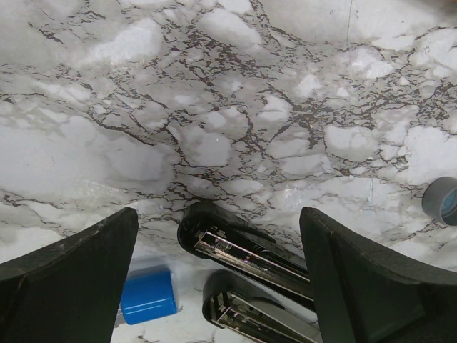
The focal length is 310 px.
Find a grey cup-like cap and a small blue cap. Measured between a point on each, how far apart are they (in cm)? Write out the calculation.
Grey cup-like cap: at (451, 196), depth ≈ 22.6 cm
Small blue cap: at (146, 299), depth ≈ 18.4 cm
Difference in the image plane ≈ 22.0 cm
Depth difference = 22.6 - 18.4 = 4.2 cm
Total distance = sqrt(difference in the image plane^2 + depth difference^2) = sqrt(22.0^2 + 4.2^2) = 22.4 cm
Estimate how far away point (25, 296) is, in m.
0.066
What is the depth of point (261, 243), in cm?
18.5
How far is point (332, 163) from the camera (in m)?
0.203
